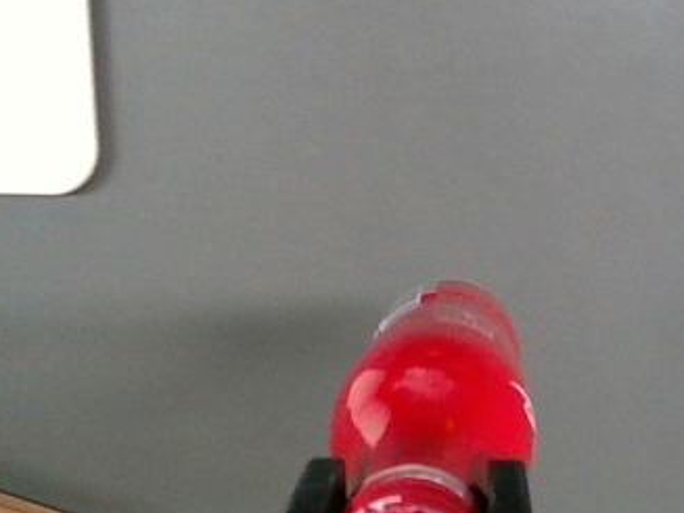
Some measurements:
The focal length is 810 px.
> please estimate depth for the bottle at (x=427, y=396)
169mm.
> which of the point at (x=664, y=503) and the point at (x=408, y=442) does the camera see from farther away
The point at (x=664, y=503).
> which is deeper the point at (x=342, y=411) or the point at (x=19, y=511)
I'd go with the point at (x=19, y=511).
